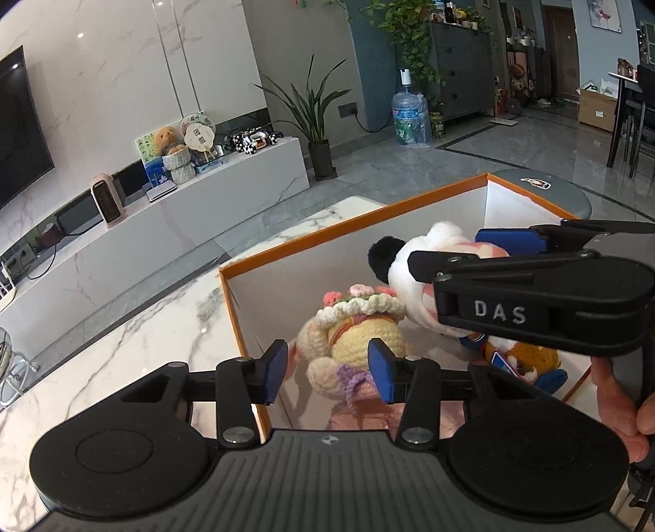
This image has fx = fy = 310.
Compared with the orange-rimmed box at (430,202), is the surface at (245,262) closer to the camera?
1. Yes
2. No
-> 1
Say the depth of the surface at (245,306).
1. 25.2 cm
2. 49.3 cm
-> 1
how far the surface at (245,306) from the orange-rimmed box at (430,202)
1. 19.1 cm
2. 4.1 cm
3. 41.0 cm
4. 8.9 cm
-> 1
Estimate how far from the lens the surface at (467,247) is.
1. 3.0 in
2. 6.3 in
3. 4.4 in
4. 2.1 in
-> 2
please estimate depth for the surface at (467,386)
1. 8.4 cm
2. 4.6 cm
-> 1
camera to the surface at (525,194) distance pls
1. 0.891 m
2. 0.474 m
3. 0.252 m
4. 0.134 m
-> 3
